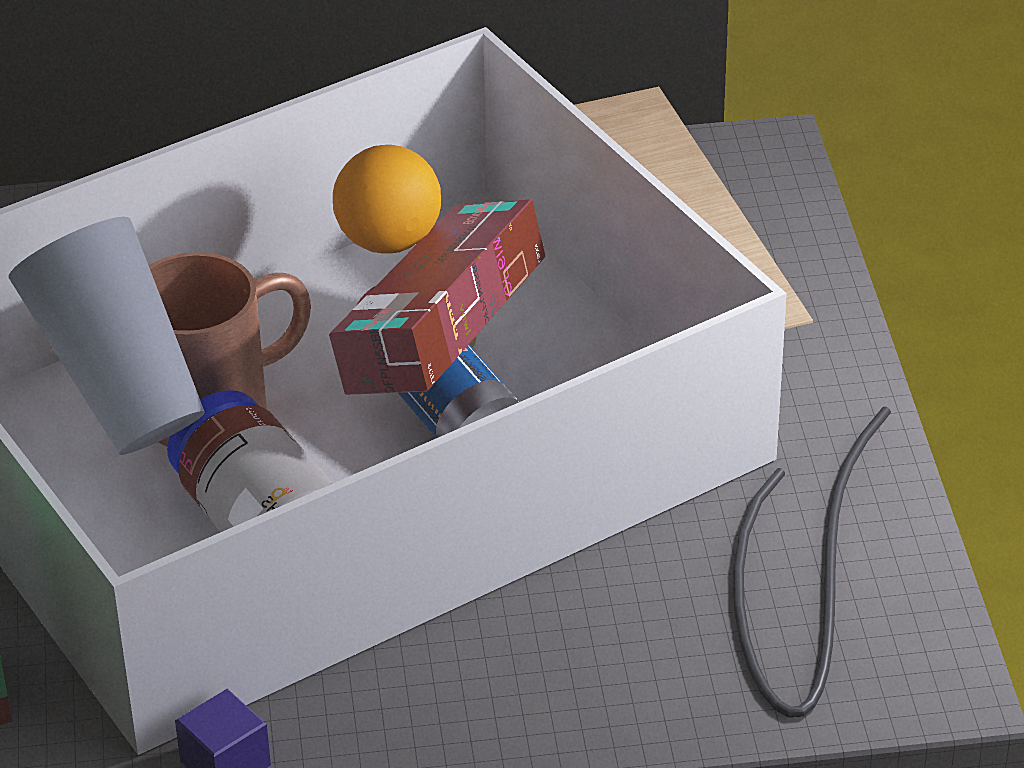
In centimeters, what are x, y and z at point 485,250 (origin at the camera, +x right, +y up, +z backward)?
(-1.5, 7.3, -163.7)

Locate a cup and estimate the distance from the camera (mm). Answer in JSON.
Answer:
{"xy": [111, 332], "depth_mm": 1564}

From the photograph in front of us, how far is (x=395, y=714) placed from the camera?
1529 millimetres

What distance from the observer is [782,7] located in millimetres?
3602

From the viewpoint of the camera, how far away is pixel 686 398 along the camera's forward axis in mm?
1592

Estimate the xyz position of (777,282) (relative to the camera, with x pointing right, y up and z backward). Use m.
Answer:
(0.159, 0.061, -1.785)

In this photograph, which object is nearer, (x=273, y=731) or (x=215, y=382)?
(x=273, y=731)

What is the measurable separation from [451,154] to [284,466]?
317 mm

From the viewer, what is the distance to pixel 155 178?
1.697m

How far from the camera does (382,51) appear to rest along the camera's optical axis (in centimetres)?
224.0

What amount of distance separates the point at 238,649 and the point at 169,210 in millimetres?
320

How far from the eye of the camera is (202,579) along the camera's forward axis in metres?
1.461

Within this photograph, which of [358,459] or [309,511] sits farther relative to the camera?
[358,459]

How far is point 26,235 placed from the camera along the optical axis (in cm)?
166.8

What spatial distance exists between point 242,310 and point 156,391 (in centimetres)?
8.8

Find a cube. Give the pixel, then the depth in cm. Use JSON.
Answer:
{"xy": [222, 735], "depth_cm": 147.6}

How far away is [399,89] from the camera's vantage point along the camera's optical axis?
176.3cm

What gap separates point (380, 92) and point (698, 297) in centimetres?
23.7
